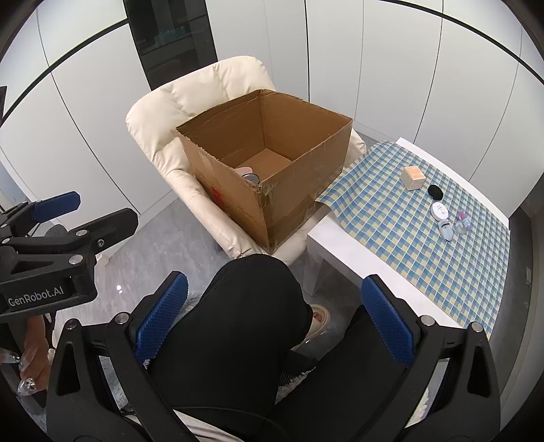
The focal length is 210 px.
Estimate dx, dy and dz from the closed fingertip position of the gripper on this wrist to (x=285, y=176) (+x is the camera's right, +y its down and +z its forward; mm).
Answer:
(19, -99, 201)

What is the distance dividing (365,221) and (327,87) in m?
1.344

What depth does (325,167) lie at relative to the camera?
0.424 metres

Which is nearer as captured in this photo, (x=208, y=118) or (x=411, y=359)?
(x=411, y=359)

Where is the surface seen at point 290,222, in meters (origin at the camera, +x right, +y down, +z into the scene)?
(0.037, 0.014, 0.449)

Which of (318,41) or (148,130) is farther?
(318,41)

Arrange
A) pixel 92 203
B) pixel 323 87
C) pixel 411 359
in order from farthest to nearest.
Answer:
pixel 323 87 > pixel 92 203 > pixel 411 359

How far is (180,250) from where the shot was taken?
1004 mm

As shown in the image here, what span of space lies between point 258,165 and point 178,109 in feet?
1.037

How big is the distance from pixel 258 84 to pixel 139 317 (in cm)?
75.6

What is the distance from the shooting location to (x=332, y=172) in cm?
47.2

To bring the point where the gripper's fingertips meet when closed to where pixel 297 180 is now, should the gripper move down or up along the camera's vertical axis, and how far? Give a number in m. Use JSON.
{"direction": "up", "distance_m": 0.099}

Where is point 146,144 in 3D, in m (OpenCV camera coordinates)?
(-0.351, -0.199, 0.485)

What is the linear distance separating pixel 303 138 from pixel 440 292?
52.3cm

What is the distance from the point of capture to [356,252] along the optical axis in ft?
1.383

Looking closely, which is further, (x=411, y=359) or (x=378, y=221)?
(x=378, y=221)

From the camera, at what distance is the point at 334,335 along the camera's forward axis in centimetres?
72.0

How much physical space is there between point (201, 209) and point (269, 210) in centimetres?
16.1

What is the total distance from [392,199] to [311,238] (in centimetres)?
24.9

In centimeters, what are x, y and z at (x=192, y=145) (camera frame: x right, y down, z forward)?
(-16.6, -14.6, 39.4)

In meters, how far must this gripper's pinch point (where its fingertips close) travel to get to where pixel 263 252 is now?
0.349

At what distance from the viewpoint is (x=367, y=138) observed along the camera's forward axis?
1379 millimetres

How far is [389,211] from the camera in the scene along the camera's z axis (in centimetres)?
46.9

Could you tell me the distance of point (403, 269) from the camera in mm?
383

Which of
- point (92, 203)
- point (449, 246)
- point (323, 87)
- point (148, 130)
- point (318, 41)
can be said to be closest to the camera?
point (449, 246)

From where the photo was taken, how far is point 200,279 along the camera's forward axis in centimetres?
89.9

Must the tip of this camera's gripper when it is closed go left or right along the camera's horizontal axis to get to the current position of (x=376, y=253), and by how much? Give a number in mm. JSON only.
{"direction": "right", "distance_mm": 222}
